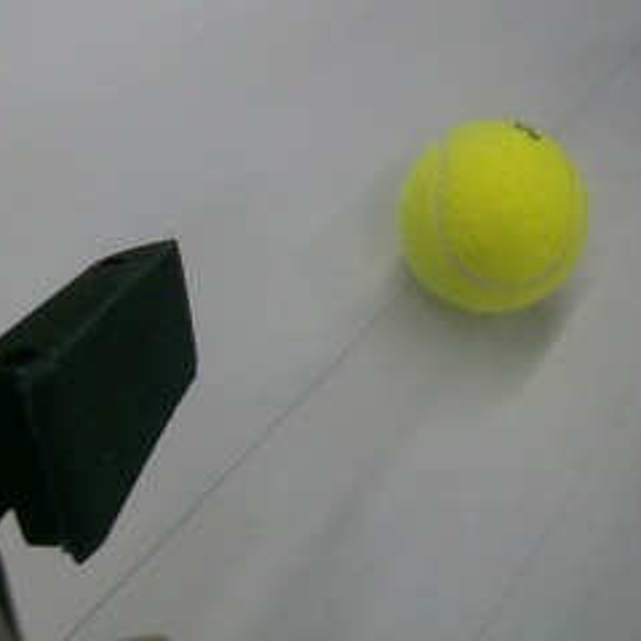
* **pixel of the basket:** no basket in this image
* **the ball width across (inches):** 2.5
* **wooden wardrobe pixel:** not found
